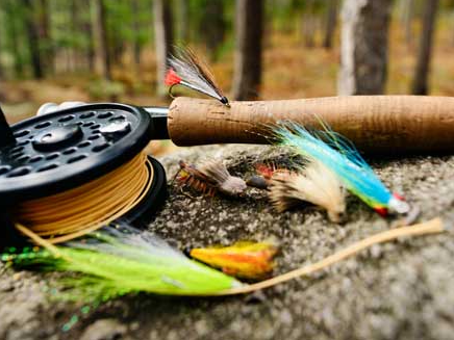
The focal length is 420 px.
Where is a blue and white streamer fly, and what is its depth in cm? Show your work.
Pixel: (342, 163)
Edge pixels: (280, 122), (407, 212)
Size in pixels = √((407 - 280)² + (212 - 122)²) = 156 px
Actual size ≈ 6.2 cm
Depth = focal length · actual size / size in pixels = 420 · 6.2 / 156 = 16.7 cm
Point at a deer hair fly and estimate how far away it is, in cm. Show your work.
Pixel: (192, 75)
Edge pixels: (169, 57), (229, 104)
Size in pixels = √((229 - 169)² + (104 - 57)²) = 76 px
Actual size ≈ 3.7 cm
Depth = focal length · actual size / size in pixels = 420 · 3.7 / 76 = 20.4 cm
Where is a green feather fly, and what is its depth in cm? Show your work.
Pixel: (123, 266)
Edge pixels: (2, 256), (242, 285)
Size in pixels = √((242 - 2)² + (285 - 256)²) = 242 px
Actual size ≈ 8.2 cm
Depth = focal length · actual size / size in pixels = 420 · 8.2 / 242 = 14.2 cm
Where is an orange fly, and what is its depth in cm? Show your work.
Pixel: (240, 259)
Edge pixels: (190, 254), (273, 261)
Size in pixels = √((273 - 190)² + (261 - 254)²) = 83 px
Actual size ≈ 2.8 cm
Depth = focal length · actual size / size in pixels = 420 · 2.8 / 83 = 14.2 cm
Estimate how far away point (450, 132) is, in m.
0.171
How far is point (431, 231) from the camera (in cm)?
13.3
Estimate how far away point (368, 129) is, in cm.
18.0
